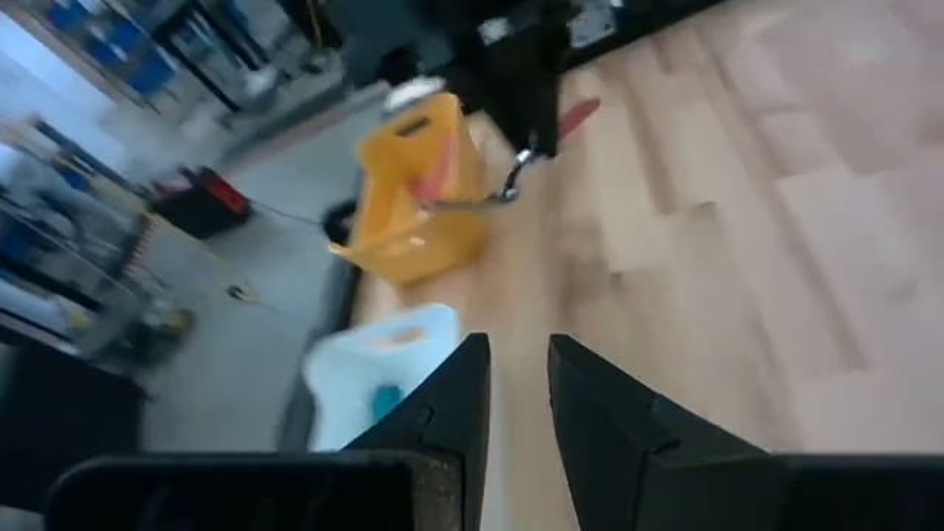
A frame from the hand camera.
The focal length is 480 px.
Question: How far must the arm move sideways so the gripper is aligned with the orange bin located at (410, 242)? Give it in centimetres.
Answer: Left: 7.1 cm.

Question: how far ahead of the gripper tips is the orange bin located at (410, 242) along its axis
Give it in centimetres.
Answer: Approximately 32.1 cm.

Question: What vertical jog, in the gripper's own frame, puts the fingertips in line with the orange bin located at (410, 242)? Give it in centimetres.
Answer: Down: 7.0 cm.

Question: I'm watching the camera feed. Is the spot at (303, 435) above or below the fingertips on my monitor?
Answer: Below.

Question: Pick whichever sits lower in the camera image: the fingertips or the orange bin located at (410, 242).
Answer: The fingertips.

